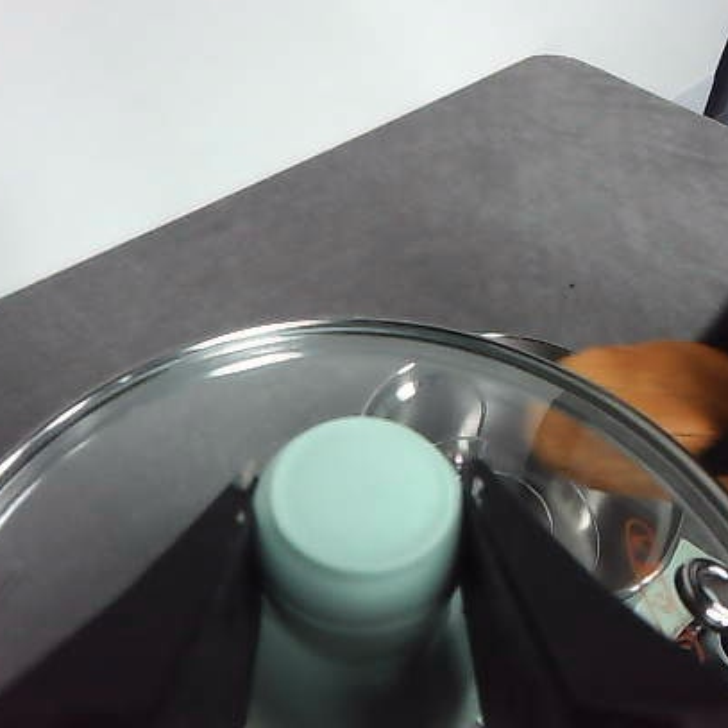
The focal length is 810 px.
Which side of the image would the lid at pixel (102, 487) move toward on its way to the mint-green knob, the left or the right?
right
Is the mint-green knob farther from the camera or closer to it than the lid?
closer
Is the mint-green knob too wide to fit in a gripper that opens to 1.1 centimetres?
yes
